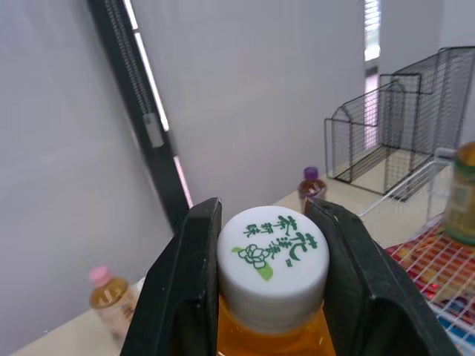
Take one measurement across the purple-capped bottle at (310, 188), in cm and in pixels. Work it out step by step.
True size ≈ 5.5 cm
Edge pixels: (298, 191), (325, 186)
Apparent size = √((325 - 298)² + (191 - 186)²) = 27 px
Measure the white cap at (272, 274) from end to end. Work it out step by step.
True size ≈ 3.4 cm
Edge pixels: (272, 206), (272, 333)
Apparent size = 333 - 206 = 127 px
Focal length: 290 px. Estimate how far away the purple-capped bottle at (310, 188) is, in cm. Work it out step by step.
Distance from the camera = focal length · true size / apparent size = 290 · 5.5 / 27 = 59.1 cm
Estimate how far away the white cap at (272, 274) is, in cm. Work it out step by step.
Distance from the camera = focal length · true size / apparent size = 290 · 3.4 / 127 = 7.8 cm
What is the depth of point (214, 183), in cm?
84.6
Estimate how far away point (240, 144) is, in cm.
85.3
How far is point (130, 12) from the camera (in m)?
0.581
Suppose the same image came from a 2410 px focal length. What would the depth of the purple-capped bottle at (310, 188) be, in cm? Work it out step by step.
Distance from the camera = focal length · true size / apparent size = 2410 · 5.5 / 27 = 490.9 cm
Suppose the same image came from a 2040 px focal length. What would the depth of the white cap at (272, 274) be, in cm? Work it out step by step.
Distance from the camera = focal length · true size / apparent size = 2040 · 3.4 / 127 = 54.6 cm
